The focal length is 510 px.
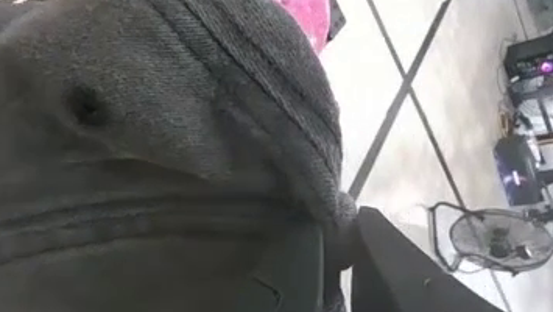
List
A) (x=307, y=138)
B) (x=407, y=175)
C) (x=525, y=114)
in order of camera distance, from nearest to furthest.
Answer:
1. (x=307, y=138)
2. (x=407, y=175)
3. (x=525, y=114)

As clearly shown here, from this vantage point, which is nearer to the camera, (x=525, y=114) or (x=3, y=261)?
(x=3, y=261)

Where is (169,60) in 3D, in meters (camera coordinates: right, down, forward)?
(-0.022, -0.020, 0.102)

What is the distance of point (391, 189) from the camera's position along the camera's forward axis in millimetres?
2681

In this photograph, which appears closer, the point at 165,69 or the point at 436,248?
the point at 165,69

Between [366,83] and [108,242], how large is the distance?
8.629 ft

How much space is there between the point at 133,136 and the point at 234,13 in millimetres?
33

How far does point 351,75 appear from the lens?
2555mm

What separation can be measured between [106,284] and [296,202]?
4.8 centimetres

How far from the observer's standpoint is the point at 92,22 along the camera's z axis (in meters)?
0.105

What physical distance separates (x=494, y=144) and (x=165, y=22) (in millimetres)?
4444

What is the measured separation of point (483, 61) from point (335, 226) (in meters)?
4.604

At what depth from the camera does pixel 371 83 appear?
270.6 cm

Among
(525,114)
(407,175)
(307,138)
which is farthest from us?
(525,114)

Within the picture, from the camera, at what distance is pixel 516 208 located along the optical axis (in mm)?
4201

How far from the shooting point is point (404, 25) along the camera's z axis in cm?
314.4

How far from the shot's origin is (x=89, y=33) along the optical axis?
0.344 feet

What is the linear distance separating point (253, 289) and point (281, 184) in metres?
0.036

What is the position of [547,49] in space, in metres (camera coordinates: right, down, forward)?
(2.583, -1.017, 4.735)

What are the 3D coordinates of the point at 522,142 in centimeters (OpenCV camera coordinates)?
(206.6, -11.2, 419.5)

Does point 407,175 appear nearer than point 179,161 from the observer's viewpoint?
No

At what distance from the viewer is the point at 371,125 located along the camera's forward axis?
8.628ft

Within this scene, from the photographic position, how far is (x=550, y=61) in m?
4.675
